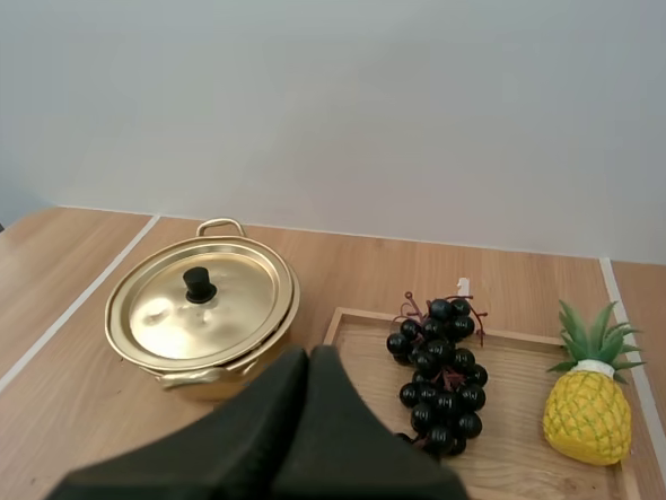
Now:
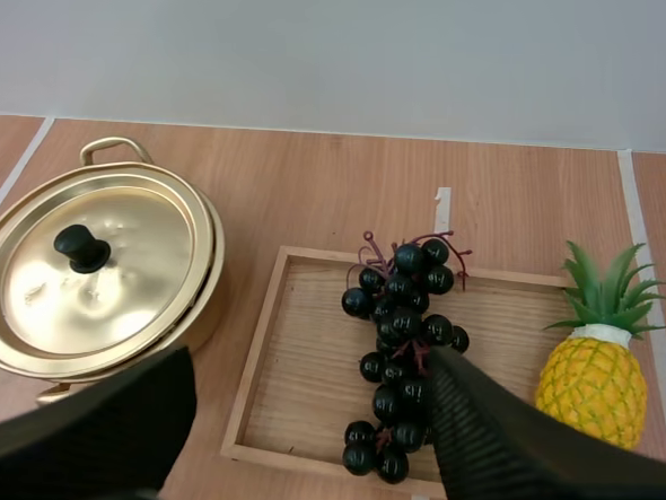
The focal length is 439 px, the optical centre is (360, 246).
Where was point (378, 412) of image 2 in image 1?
[416, 422]
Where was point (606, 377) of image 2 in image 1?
[595, 392]
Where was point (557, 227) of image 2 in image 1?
[554, 309]
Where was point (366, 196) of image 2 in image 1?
[402, 281]
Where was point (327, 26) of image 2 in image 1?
[383, 157]
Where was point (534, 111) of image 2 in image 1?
[531, 224]
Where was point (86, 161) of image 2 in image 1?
[200, 234]
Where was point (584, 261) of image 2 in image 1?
[572, 314]
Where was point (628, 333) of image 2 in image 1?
[611, 368]
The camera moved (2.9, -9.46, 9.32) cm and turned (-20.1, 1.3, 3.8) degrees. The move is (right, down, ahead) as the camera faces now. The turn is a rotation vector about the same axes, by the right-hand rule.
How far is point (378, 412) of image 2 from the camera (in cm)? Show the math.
In image 1: (416, 422)
Lens distortion: small
Corrected for the turn = (416, 422) rotated by (20.1, -1.3, -3.8) degrees = (408, 256)
Parallax in y = 256 - 412 = -156 px
Pixels from centre = 256 - 246 = 10 px
Depth = (focal length · move down - pixels from centre · move ahead) / parallax = (439 · (-9.46) - 10 · 9.32) / (-156) = (-4152.94 - 93.2) / (-156) = -4246.14 / (-156) = 27.2 cm
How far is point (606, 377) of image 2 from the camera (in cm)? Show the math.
In image 1: (595, 392)
Lens distortion: small
Corrected for the turn = (595, 392) rotated by (20.1, -1.3, -3.8) degrees = (576, 218)
Parallax in y = 218 - 377 = -159 px
Pixels from centre = 218 - 246 = -28 px
Depth = (focal length · move down - pixels from centre · move ahead) / parallax = (439 · (-9.46) - (-28) · 9.32) / (-159) = (-4152.94 - (-260.96)) / (-159) = -3891.98 / (-159) = 24.5 cm
